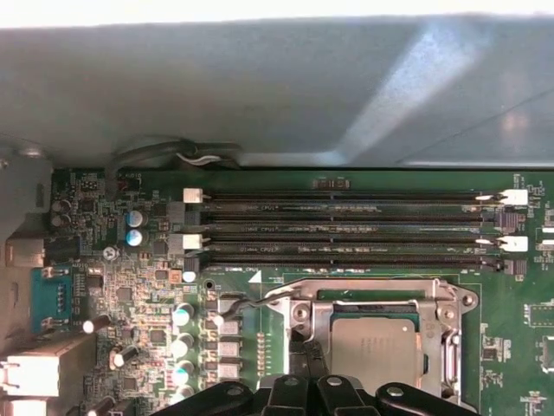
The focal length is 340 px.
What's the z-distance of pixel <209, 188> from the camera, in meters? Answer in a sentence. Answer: In this image, the depth of pixel <209, 188> is roughly 0.170 meters.
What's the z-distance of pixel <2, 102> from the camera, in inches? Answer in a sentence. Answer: The camera is separated from pixel <2, 102> by 3.3 inches.
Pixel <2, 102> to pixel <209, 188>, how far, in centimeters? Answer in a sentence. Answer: As the crow flies, pixel <2, 102> to pixel <209, 188> is 9.4 centimeters.
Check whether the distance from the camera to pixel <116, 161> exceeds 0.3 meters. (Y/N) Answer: N.
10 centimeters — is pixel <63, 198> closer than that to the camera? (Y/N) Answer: N.
